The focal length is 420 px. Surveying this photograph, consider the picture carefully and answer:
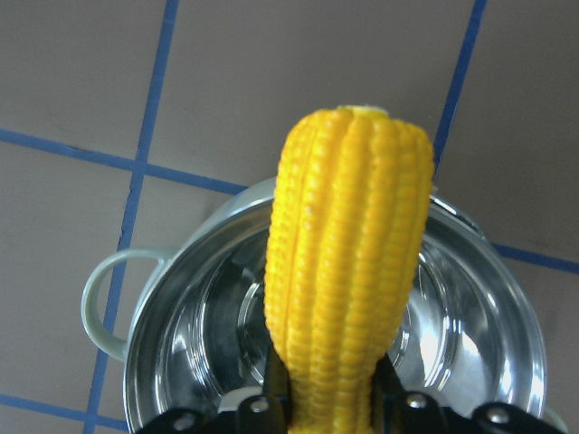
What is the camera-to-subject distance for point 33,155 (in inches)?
14.20

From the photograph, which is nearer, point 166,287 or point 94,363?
point 166,287

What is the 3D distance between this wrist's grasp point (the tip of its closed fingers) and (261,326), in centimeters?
16.6

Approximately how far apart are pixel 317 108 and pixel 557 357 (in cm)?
31.8

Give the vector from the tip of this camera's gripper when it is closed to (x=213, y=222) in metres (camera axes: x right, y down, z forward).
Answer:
(-0.053, -0.055, 0.055)

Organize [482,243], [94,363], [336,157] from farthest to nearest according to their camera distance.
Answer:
[94,363] → [482,243] → [336,157]

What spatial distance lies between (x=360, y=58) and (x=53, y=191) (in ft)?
0.947

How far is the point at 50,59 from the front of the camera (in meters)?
0.352

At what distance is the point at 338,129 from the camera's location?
12.6 centimetres

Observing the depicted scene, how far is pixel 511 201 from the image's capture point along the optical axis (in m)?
0.370

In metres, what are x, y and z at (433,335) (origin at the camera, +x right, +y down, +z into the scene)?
(0.099, 0.085, 0.296)

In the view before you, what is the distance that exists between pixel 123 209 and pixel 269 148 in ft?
0.454

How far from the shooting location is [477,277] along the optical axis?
0.762ft

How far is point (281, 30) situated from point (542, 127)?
24.0 cm

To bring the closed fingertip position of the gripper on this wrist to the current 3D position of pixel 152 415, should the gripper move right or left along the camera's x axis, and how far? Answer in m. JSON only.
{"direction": "left", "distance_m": 0.093}

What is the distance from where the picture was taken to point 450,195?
1.212 feet

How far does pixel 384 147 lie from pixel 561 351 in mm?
372

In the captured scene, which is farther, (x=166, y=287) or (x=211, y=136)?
(x=211, y=136)

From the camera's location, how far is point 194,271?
0.742 ft

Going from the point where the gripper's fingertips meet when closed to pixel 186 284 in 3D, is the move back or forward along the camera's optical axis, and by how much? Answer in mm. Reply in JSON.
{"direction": "forward", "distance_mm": 68}

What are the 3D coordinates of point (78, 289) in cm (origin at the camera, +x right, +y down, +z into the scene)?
(-19.3, 6.6, 37.5)

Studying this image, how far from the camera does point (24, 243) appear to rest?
36.9 centimetres

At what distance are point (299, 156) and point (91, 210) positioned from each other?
0.968ft

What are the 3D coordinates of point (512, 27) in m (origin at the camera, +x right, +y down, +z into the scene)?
(0.186, -0.160, 0.353)

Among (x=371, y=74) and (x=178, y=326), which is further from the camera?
(x=371, y=74)

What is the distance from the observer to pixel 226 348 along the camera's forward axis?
0.309 metres

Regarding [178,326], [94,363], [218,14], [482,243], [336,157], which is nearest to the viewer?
[336,157]
